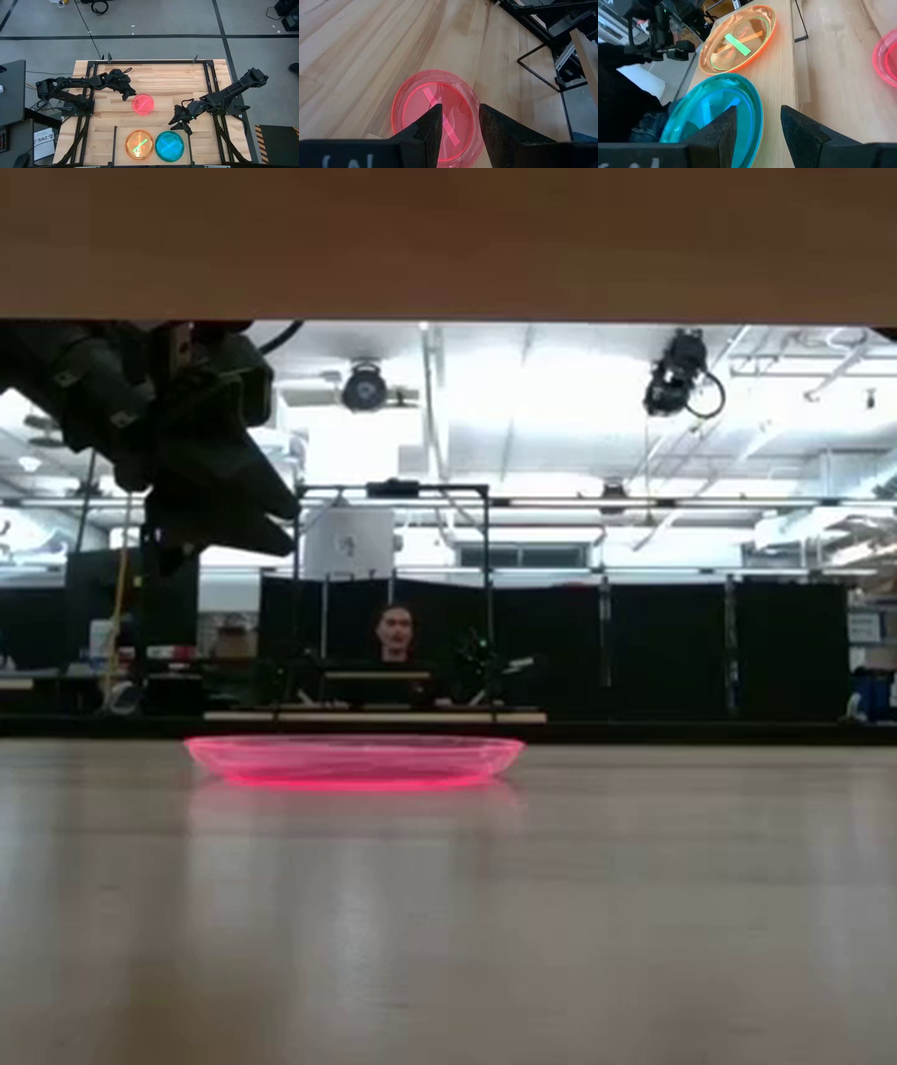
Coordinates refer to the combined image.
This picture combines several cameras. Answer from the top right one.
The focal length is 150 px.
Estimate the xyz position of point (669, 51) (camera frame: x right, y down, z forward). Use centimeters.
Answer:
(-22.7, -10.0, 44.3)

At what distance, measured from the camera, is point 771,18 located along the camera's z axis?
0.243 meters

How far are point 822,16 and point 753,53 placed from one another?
0.297 metres

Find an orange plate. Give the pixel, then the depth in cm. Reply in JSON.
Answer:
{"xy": [738, 40], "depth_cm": 27.3}

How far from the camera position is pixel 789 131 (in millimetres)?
90

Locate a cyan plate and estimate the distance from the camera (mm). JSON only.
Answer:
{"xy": [746, 122], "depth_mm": 169}

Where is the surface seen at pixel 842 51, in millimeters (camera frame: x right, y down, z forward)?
(205, -72, 321)

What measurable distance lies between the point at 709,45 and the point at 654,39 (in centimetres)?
23.9

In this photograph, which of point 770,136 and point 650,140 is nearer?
point 770,136

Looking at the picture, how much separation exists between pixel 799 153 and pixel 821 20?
1.374 feet

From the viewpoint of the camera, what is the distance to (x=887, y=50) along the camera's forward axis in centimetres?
27.2

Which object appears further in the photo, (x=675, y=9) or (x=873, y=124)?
(x=675, y=9)

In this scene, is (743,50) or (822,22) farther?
(822,22)

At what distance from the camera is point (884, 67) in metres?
0.260

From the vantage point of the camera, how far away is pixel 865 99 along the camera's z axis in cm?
25.1

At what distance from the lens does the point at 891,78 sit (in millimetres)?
246

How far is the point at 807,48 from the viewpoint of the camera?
1.230 ft

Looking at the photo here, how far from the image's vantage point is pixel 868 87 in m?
0.259

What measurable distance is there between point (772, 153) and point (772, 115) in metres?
0.038
